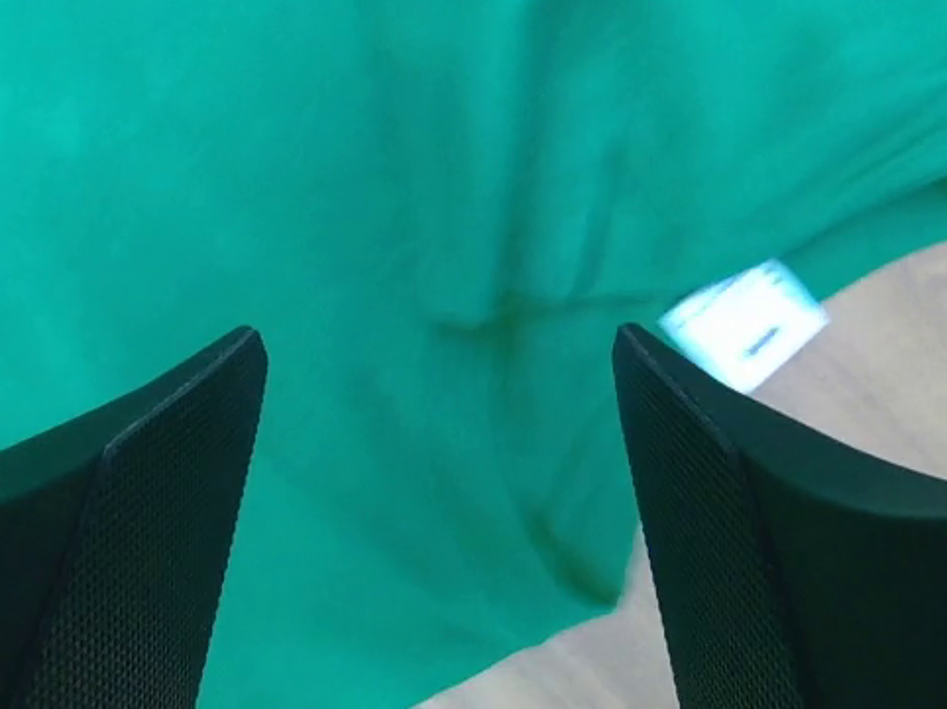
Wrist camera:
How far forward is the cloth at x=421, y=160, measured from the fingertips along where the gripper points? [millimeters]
Roughly 77 mm.
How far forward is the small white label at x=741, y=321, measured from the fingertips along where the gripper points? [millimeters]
Roughly 44 mm.
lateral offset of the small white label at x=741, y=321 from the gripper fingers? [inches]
Right 3.4 in.
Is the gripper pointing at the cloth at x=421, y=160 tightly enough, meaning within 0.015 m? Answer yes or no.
No.
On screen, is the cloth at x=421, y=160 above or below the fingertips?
Above.
